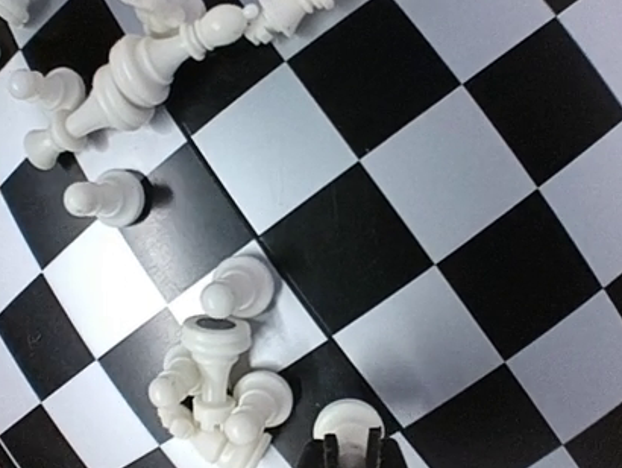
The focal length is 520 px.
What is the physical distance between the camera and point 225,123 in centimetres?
13.1

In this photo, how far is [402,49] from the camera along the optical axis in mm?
121

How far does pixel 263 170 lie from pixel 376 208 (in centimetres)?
3.0

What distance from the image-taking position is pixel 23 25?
5.57 inches

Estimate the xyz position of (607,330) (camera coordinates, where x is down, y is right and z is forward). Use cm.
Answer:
(2.6, 7.6, 11.8)

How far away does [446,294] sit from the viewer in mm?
124

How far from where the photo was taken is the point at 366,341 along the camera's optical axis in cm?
12.9

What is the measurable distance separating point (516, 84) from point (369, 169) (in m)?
0.042

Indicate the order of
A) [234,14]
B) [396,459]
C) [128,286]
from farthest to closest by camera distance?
[128,286] → [234,14] → [396,459]

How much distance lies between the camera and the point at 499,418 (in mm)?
125

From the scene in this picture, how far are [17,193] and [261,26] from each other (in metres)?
0.093

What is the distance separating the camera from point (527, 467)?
125 mm

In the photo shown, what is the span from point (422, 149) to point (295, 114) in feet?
0.108

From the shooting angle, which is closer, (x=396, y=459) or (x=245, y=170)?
(x=396, y=459)

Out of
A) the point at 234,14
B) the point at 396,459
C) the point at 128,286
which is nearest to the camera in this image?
the point at 396,459

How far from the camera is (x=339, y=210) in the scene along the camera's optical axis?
0.127 m

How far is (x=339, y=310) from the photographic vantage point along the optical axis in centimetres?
13.0

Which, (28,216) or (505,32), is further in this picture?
(28,216)

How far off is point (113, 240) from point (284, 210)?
0.051 m

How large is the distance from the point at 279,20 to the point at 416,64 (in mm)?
35

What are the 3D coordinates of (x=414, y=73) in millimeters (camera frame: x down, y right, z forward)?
(-39, 25, 121)

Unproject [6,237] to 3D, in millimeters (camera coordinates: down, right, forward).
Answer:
(3, -98, 148)

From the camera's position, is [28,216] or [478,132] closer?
[478,132]
